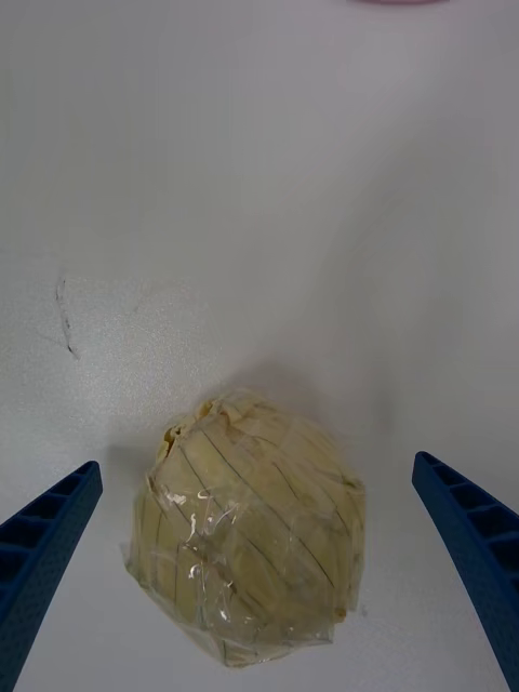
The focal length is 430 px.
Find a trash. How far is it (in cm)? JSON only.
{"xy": [249, 530], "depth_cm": 9.3}
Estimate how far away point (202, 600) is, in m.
0.095
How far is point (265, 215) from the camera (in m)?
0.143
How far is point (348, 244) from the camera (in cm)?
14.4
